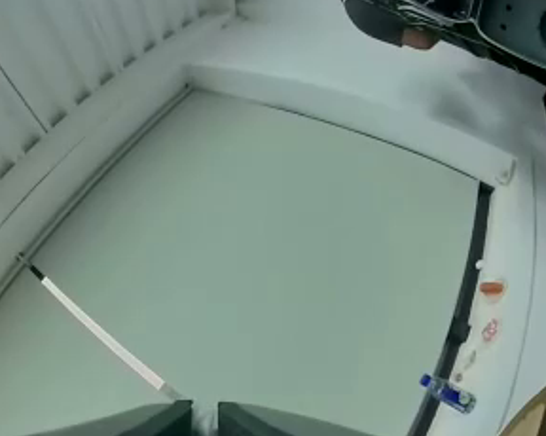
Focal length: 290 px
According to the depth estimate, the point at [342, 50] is 7 ft from the camera.
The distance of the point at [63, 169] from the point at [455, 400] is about 7 ft.
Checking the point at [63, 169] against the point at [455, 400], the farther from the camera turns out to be the point at [63, 169].
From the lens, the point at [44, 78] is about 4 ft away.
